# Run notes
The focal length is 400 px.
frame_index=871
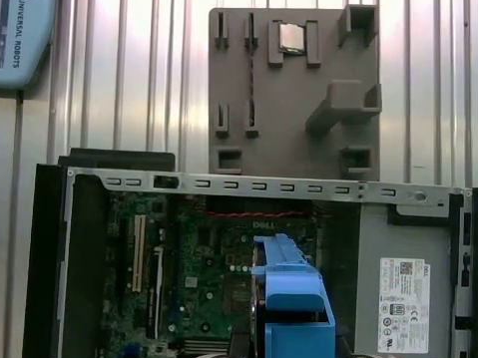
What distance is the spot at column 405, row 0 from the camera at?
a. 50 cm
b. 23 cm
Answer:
a
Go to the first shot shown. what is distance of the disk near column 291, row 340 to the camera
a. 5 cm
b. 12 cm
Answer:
b
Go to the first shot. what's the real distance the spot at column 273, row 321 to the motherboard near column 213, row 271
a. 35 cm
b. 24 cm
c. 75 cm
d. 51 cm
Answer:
a
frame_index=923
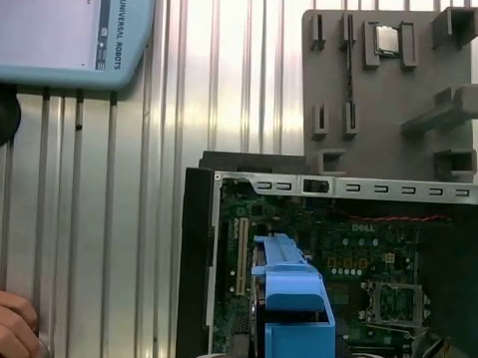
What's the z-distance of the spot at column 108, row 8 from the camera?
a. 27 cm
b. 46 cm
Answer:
b
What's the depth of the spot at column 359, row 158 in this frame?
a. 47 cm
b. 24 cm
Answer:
a
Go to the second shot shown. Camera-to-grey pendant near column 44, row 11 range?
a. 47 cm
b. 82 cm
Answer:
a
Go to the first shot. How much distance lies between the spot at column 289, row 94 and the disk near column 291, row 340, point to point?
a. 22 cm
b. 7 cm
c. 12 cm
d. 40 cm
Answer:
d
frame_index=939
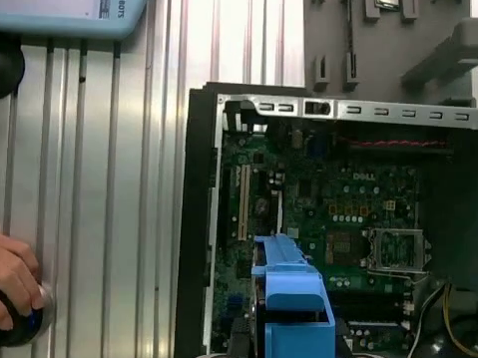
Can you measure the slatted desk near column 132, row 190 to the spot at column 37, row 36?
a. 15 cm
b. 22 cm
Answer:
b
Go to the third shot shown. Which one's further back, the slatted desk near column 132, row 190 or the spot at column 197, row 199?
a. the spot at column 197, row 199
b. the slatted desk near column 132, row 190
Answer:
b
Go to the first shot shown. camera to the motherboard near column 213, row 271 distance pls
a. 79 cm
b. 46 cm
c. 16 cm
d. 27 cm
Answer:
b
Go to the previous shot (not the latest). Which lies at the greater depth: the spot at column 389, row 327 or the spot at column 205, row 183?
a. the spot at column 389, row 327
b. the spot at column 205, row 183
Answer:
a
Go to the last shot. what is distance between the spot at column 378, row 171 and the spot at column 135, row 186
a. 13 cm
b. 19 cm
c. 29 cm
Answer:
c
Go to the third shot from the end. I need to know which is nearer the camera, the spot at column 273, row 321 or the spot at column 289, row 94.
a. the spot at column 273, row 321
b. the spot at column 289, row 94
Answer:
a
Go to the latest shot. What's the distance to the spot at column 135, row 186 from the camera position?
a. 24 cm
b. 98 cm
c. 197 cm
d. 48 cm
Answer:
d
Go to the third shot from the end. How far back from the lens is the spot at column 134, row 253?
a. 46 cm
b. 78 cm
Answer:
a
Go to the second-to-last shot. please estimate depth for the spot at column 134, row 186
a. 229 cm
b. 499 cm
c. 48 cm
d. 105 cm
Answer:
c
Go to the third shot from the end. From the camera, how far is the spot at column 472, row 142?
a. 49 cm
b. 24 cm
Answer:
a
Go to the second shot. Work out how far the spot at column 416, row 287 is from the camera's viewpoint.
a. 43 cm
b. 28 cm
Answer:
a
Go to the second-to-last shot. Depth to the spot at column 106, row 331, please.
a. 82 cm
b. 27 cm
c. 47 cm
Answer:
c
